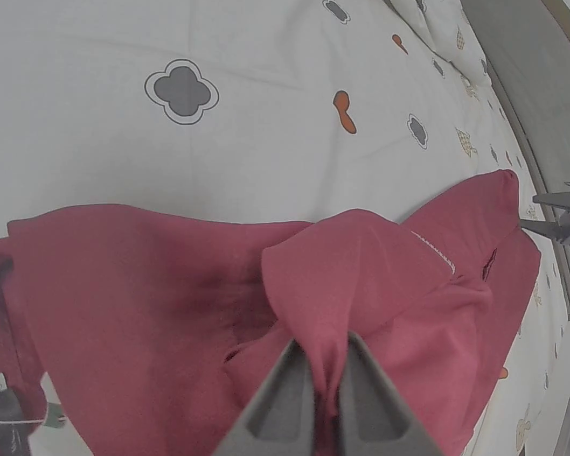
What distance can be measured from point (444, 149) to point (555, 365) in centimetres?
62.6

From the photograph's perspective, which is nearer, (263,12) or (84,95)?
(84,95)

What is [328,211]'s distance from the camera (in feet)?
0.660

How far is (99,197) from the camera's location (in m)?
0.127

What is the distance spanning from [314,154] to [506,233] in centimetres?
34.0

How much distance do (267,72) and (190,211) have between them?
0.427 feet

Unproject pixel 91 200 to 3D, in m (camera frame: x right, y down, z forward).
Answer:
(-0.096, -0.011, 0.125)

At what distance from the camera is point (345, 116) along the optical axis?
239 millimetres

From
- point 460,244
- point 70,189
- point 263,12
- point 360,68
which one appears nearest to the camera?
point 70,189

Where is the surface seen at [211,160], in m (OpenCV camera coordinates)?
(-0.044, -0.040, 0.164)

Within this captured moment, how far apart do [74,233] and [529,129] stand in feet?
3.773

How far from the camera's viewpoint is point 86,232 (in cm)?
11.1

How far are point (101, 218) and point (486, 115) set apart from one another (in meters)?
0.784

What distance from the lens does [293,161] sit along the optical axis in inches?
7.72

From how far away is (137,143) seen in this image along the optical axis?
142 mm

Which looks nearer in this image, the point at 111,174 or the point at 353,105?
the point at 111,174

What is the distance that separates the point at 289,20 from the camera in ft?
0.771

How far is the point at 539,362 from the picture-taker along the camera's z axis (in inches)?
15.30

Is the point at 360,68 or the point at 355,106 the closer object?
the point at 355,106

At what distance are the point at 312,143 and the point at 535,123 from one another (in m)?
0.989

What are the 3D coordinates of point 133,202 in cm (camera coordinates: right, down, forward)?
(-7.7, -1.1, 13.6)

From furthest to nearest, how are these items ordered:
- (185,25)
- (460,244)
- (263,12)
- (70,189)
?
1. (460,244)
2. (263,12)
3. (185,25)
4. (70,189)

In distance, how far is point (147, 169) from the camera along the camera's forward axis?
14.2cm
